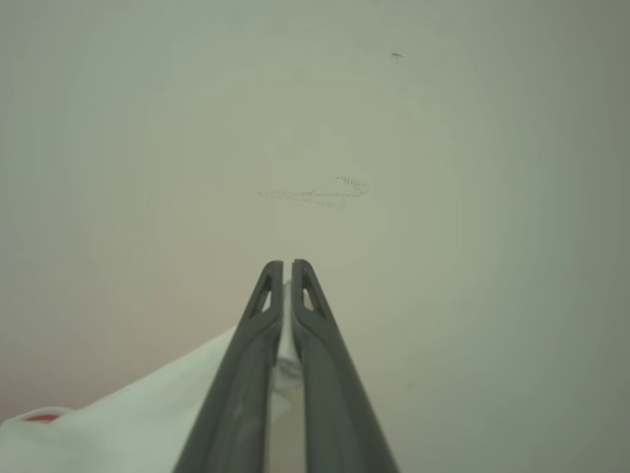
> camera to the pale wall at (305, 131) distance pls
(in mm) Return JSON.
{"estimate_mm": 281}
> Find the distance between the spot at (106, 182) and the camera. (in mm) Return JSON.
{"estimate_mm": 279}
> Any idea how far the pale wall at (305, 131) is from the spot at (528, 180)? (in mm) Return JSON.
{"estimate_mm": 197}
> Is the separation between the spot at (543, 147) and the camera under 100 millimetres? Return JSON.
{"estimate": false}
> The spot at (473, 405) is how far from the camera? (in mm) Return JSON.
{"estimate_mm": 276}
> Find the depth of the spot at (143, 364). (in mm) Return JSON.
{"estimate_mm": 272}
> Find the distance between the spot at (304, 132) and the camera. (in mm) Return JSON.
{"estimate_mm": 281}
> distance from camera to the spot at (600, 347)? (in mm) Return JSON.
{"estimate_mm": 287}
